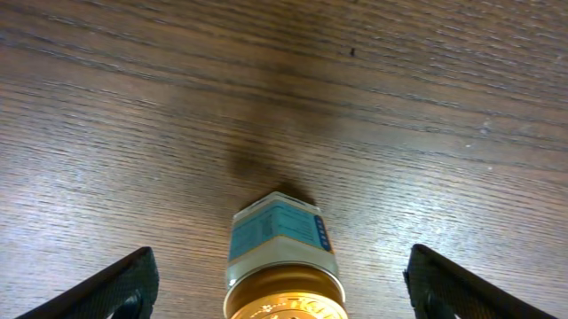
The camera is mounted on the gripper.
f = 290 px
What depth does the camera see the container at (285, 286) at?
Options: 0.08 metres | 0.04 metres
0.08 metres
